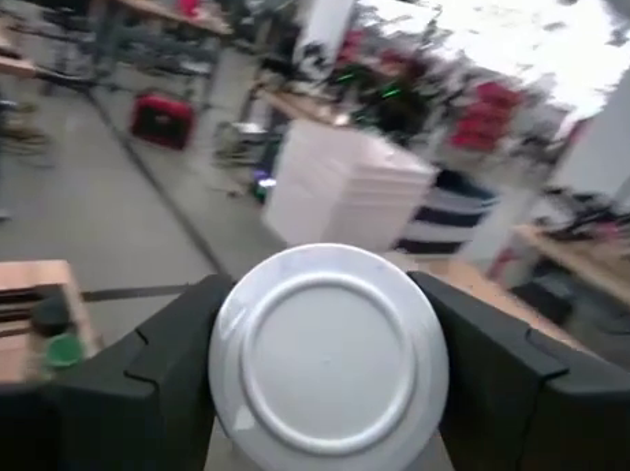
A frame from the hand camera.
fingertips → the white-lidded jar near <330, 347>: 3.0 cm
